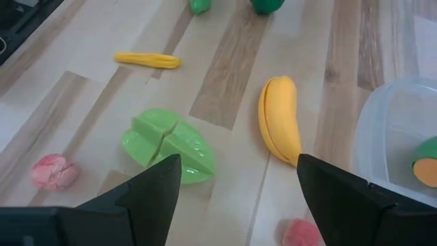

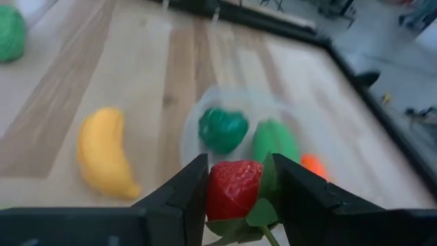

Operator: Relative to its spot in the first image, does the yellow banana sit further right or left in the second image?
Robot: Left
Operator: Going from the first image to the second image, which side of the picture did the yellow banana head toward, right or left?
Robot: Left
